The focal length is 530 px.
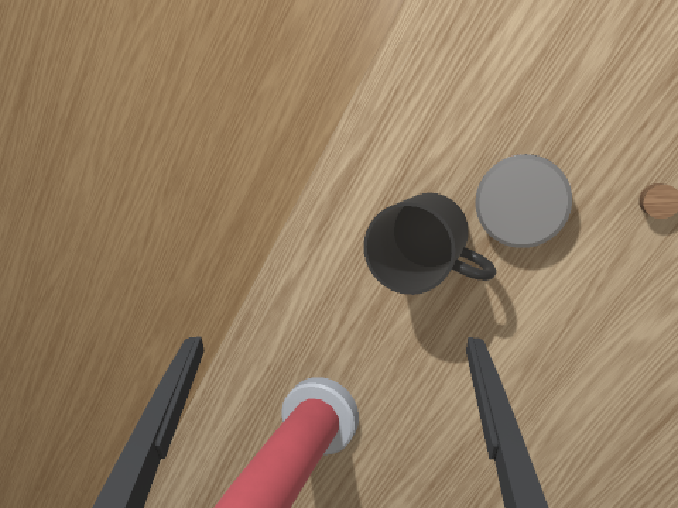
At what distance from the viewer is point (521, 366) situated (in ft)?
1.753

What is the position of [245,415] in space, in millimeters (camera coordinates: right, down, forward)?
(-116, 202, 662)

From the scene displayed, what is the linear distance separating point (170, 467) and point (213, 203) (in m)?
0.746

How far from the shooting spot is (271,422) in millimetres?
651

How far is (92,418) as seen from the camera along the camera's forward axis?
5.298ft

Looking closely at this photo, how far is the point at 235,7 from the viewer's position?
1222 millimetres

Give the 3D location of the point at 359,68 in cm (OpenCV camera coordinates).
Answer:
(4.6, -39.9, 115.3)

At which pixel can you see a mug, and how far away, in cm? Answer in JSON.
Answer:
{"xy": [421, 244], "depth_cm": 54.2}

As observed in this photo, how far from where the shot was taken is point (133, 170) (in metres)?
1.396

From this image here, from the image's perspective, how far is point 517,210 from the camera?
18.69 inches

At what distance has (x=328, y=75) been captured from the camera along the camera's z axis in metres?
1.179

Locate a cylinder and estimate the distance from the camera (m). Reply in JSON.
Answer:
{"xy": [660, 201], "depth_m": 0.446}

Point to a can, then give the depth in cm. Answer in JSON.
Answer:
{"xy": [523, 201], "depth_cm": 47.1}

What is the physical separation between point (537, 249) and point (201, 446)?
49.0 cm

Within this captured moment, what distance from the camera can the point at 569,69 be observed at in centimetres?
47.1

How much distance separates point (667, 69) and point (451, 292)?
0.911 feet

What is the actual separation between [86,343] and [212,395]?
3.472 ft
